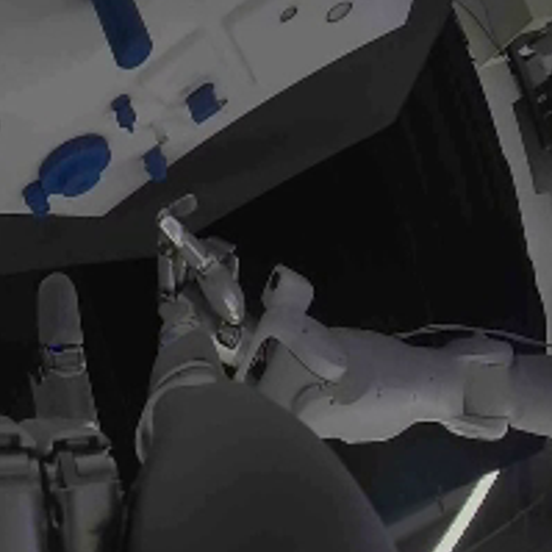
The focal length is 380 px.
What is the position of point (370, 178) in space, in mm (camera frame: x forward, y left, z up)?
(1460, -366, 297)

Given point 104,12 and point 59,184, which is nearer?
point 104,12

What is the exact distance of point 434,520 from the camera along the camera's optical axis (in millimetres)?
2076

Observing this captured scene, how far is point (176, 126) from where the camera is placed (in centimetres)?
33.4

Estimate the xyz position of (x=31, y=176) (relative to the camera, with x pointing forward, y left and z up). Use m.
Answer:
(0.253, 0.186, 0.074)

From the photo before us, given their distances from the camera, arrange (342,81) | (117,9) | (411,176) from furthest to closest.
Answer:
(411,176) → (342,81) → (117,9)

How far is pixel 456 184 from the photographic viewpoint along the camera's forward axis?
4.919 ft

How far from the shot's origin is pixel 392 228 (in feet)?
4.799

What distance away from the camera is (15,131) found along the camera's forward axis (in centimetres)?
19.7

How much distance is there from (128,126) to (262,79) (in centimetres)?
13.2

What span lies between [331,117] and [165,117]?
31.9 cm

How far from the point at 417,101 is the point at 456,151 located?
0.709 ft

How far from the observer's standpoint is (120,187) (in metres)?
0.390

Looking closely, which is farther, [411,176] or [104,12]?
[411,176]

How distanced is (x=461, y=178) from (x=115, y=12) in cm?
161.9

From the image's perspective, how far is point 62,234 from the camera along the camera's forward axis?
0.412 meters

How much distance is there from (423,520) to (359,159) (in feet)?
5.593

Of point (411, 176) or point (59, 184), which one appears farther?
point (411, 176)

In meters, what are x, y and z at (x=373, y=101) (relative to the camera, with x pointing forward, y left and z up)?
(0.576, -0.157, 0.214)

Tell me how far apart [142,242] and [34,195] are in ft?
1.383

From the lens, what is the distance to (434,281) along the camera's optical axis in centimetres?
147.4

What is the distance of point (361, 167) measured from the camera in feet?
4.772

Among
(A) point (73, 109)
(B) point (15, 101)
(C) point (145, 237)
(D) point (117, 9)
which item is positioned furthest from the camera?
(C) point (145, 237)
